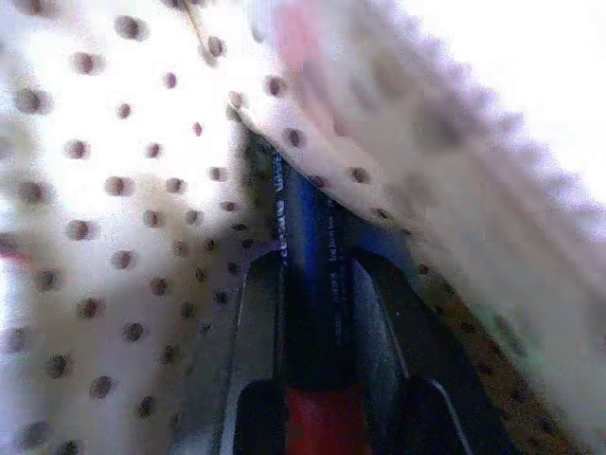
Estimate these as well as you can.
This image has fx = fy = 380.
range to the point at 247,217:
9.9 cm
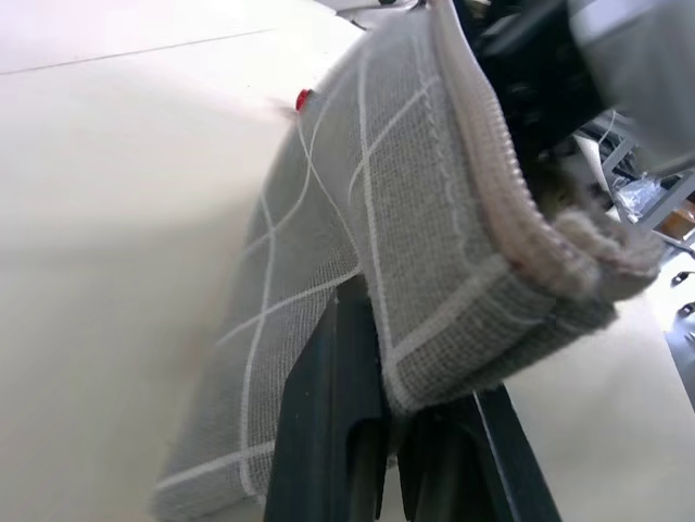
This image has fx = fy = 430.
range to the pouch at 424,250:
6.3 cm
